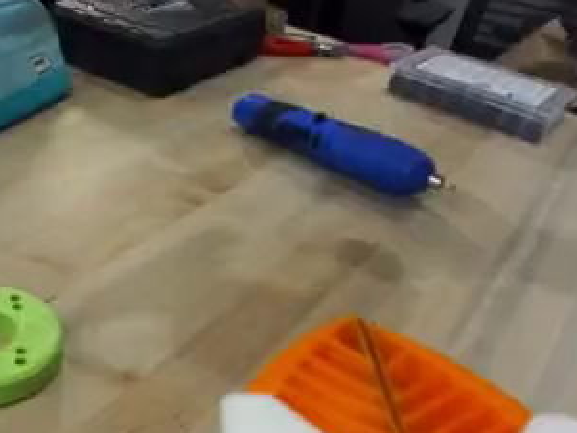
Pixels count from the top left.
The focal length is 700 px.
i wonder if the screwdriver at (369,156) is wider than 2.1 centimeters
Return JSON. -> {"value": true}
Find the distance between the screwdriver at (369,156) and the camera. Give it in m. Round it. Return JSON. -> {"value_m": 0.62}
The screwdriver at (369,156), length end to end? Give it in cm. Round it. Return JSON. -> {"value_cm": 21}
